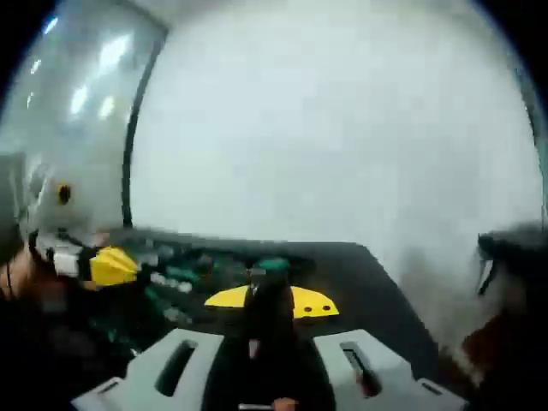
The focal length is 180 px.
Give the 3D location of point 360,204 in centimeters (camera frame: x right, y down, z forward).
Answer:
(29.7, -0.1, 56.1)

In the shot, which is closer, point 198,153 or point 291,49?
point 291,49

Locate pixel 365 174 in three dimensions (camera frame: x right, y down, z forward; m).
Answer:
(0.309, -0.101, 0.539)

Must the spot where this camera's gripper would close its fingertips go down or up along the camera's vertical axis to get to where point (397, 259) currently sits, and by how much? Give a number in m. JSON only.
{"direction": "down", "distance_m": 0.154}

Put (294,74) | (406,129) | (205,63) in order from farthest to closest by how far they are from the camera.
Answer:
1. (205,63)
2. (294,74)
3. (406,129)

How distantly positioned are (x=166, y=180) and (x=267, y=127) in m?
0.567

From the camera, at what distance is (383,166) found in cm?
51.4

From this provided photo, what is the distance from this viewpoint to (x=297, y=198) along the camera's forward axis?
622 mm

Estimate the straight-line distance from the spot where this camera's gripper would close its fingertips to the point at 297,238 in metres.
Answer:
0.527

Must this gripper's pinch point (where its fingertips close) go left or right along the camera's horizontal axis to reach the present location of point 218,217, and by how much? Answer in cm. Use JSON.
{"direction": "left", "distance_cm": 23.3}

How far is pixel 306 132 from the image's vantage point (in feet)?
1.876

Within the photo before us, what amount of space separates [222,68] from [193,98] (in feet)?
0.624

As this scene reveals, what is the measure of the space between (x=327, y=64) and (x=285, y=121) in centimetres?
28.3

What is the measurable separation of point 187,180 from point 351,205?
2.235 ft

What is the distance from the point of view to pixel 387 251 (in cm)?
55.2

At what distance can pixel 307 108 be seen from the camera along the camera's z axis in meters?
0.552

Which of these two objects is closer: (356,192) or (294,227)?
(356,192)

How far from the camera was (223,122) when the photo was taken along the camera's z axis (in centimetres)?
65.5

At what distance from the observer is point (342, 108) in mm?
517

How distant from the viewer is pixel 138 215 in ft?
2.994

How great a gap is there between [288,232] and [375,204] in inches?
12.92

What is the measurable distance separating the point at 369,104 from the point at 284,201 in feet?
1.528

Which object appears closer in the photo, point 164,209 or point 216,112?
point 216,112

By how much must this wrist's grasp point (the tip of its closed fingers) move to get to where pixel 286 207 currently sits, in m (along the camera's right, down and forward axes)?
(0.039, -0.045, 0.511)

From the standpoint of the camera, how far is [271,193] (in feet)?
2.122

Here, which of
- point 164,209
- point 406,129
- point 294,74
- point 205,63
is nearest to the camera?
point 406,129

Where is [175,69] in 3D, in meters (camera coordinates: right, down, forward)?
(-0.529, -0.741, 0.680)
